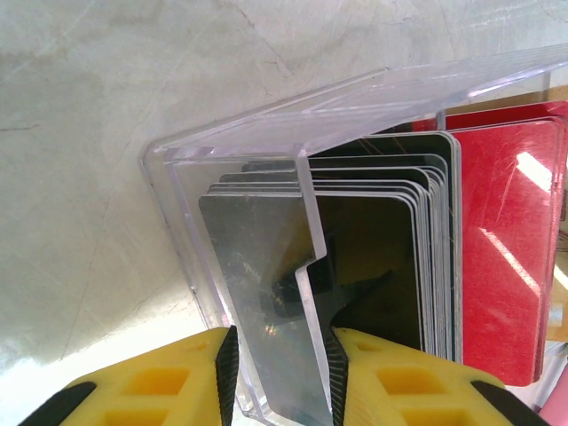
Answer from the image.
- Exchanging the red card seen at (506, 249) with the credit cards seen at (373, 257), does the credit cards seen at (373, 257) travel toward the image's right or left side?
- right
- If the image were flipped left-to-right, on which side of the red card seen at (506, 249) would the silver card seen at (258, 276) be, left or right?
- right
- If you listed the objects in the order a Hebrew reader scans a line, which comes first, the credit cards seen at (373, 257) or the silver card seen at (258, 276)?
- the credit cards
